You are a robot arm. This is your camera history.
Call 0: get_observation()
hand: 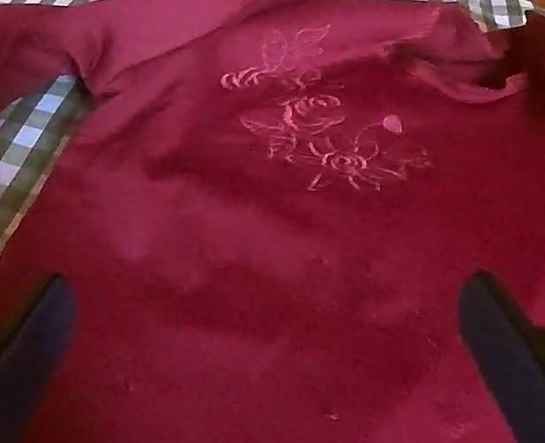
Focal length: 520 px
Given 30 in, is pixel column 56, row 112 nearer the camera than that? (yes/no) Yes.
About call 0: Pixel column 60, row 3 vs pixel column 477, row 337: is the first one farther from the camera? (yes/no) Yes.
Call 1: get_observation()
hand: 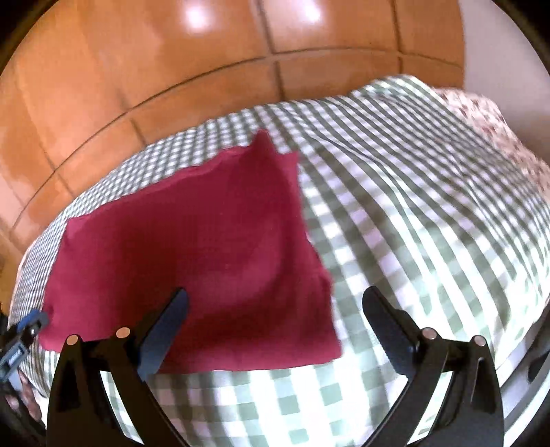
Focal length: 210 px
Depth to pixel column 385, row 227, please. 6.5 in.
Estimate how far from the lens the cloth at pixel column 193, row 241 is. 7.3 in.
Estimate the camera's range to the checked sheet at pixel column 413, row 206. 7.5 in.
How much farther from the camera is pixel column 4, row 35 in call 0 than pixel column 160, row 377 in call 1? 6.8 in.
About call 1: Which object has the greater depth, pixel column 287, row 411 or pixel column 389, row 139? Pixel column 389, row 139.
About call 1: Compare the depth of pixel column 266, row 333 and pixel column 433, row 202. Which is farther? Pixel column 433, row 202.
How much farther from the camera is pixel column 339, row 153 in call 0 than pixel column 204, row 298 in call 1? 5.2 in.
